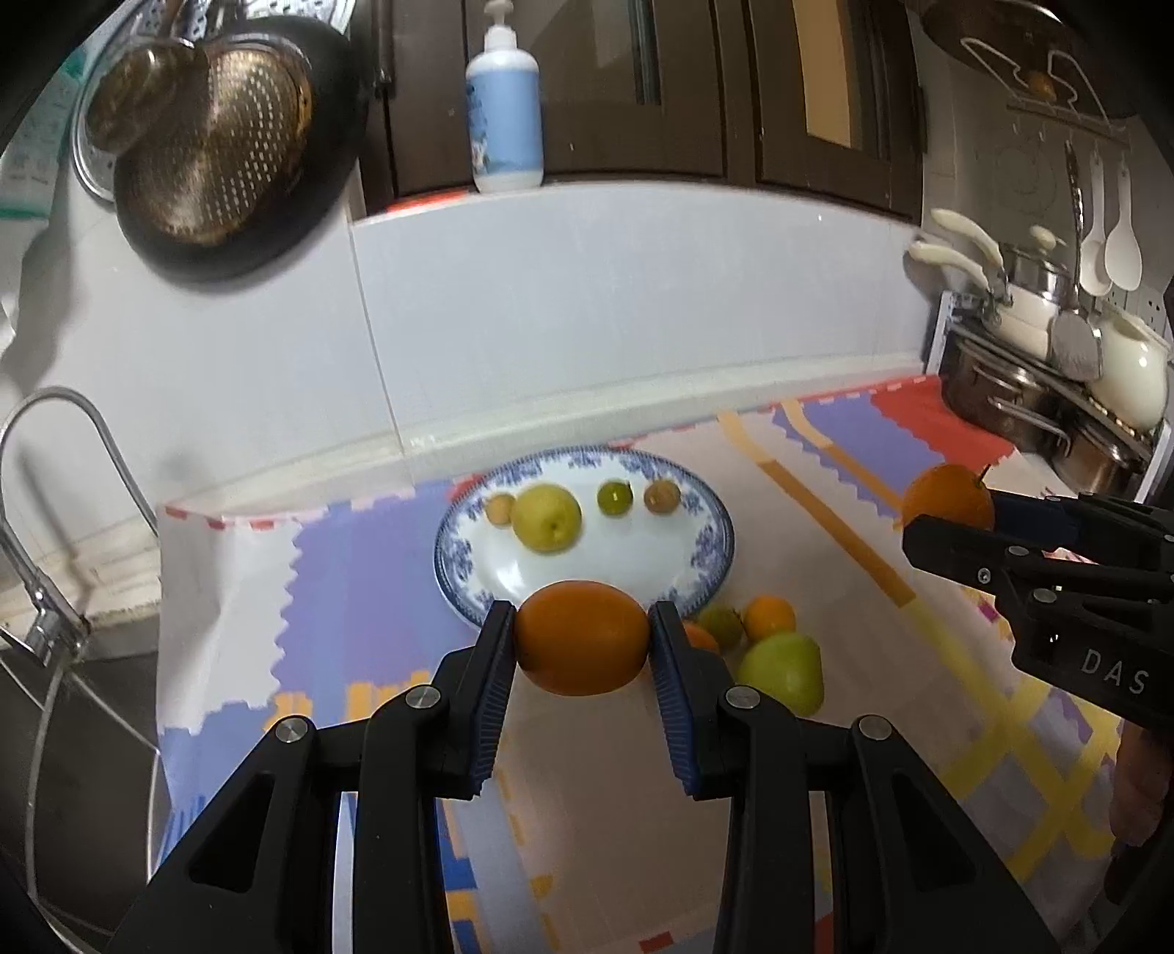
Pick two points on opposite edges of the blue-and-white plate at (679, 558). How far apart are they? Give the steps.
True span: about 22.1 cm
Edge pixels: (436, 540), (732, 526)
Apparent span = sqrt((732 - 436)^2 + (540 - 526)^2) = 296 px
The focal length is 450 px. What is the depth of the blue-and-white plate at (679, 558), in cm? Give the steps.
Depth = focal length * true span / apparent span = 450 * 22.1 / 296 = 33.6 cm
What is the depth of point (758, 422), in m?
0.451
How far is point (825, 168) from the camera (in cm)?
38.5
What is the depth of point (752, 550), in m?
0.316
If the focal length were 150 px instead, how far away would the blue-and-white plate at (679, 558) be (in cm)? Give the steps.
Depth = focal length * true span / apparent span = 150 * 22.1 / 296 = 11.2 cm
